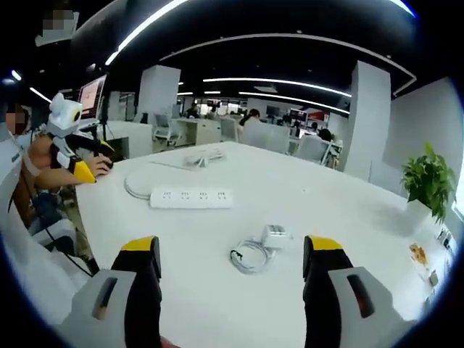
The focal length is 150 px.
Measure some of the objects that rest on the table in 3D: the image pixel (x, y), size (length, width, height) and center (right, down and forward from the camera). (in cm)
- white charger with cable: [251, 256], [10.1, 6.4, 3.8], [4.7, 12.7, 24.2] cm

